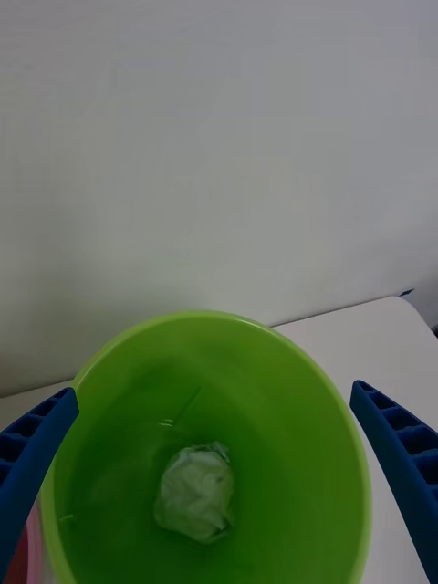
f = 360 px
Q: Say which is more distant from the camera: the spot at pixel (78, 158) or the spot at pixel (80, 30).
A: The spot at pixel (78, 158)
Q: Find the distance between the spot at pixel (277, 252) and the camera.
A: 34.9 cm
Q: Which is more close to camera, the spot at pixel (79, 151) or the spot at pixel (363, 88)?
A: The spot at pixel (79, 151)
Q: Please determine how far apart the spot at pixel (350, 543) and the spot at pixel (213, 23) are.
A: 25.7 cm
